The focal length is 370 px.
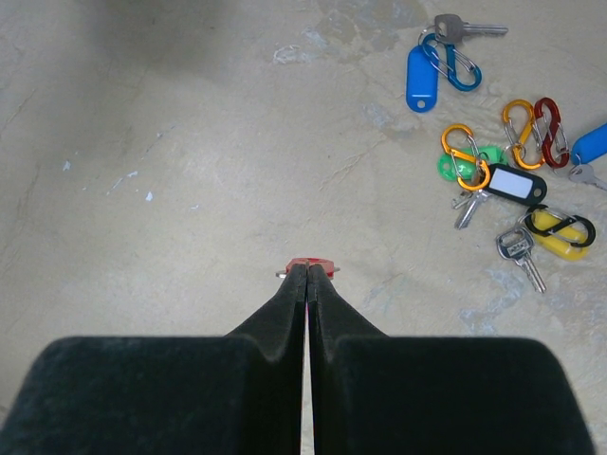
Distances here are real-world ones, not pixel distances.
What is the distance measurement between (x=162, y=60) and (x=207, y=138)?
7.0 centimetres

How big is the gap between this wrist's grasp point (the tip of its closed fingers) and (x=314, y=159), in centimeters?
14.8

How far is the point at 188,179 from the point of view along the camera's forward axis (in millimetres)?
286

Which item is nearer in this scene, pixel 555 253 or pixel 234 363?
pixel 234 363

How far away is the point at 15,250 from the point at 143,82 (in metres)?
0.170

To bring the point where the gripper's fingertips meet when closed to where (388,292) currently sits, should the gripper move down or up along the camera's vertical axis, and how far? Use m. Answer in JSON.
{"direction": "down", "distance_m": 0.029}

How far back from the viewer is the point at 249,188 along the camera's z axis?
0.929 feet

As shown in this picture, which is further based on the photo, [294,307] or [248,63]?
[248,63]

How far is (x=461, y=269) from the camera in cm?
27.7

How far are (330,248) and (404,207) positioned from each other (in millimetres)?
63

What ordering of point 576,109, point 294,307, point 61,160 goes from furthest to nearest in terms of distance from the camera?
point 61,160
point 576,109
point 294,307

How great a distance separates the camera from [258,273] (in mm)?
286

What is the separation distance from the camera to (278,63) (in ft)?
0.910

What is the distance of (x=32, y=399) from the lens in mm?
31

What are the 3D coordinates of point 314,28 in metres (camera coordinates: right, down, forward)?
(0.003, -0.151, 0.275)

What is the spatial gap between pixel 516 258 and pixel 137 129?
30.3 cm

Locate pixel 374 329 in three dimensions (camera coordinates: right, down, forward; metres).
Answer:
(0.015, 0.022, 0.085)

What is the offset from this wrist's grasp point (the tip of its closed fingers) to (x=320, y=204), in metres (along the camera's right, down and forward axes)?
(0.009, -0.037, 0.131)

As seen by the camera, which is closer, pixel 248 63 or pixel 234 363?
pixel 234 363

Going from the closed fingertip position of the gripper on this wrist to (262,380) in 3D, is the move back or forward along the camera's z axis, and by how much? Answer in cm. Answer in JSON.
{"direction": "back", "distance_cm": 10.6}

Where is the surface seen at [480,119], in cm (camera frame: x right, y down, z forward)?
(12.5, -8.2, 27.1)

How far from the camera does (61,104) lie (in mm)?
288

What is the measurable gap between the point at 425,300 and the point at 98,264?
256 millimetres

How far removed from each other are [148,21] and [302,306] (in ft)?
0.932

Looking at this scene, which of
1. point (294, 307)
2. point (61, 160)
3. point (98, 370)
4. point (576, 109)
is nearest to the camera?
point (98, 370)

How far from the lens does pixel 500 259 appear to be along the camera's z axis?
275mm

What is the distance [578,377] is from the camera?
0.276 m
